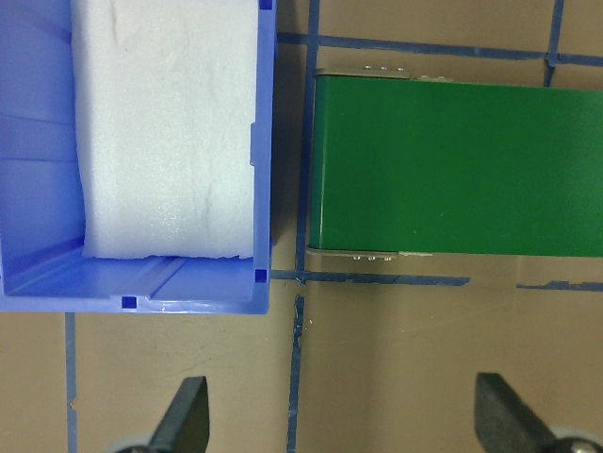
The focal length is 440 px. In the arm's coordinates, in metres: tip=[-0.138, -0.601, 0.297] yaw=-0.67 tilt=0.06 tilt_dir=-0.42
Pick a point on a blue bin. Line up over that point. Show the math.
Blue bin: pixel (47, 276)
Where the gripper would land: (301, 254)
Offset right in the picture ≈ -0.215 m
Offset up in the picture ≈ 0.004 m
Picture right, in the arm's axes = (cos(yaw), sin(yaw)) = (cos(-0.67), sin(-0.67)) = (0.784, -0.621)
Picture up, in the arm's axes = (-sin(yaw), cos(yaw)) = (0.621, 0.784)
Move = offset right × picture right + offset up × picture up = -0.215 × (0.784, -0.621) + 0.004 × (0.621, 0.784) = (-0.166, 0.137) m
Goal = tip + move = (-0.138, -0.601) + (-0.166, 0.137) = (-0.304, -0.464) m
Length of the move = √((-0.166)² + 0.137²) = 0.215 m
Lined up before the move (within 0.02 m)? 0.215 ≥ 0.02, so no
